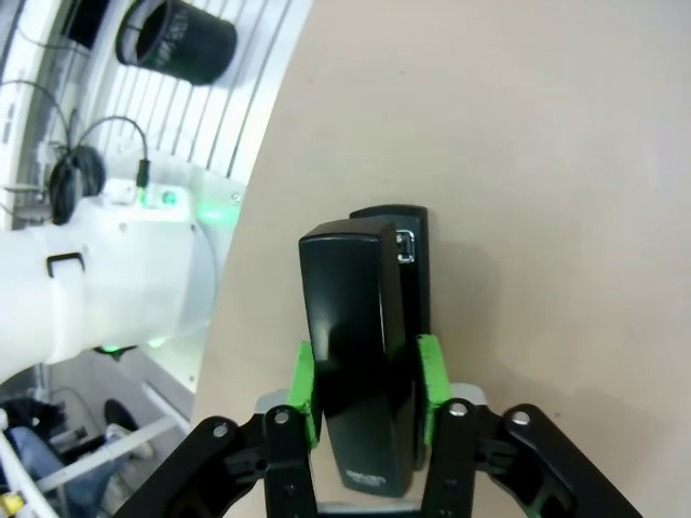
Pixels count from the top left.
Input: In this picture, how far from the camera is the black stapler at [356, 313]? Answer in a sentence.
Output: The black stapler at [356, 313] sits about 11.4 cm away.
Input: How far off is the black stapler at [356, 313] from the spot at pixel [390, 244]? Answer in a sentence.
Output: I'd say 2.2 cm.
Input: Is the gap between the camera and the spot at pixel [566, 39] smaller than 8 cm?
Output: no
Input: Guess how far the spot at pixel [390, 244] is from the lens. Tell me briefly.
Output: 11.3 cm, roughly.
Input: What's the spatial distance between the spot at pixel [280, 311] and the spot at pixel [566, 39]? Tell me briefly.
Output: Close to 18.2 cm.
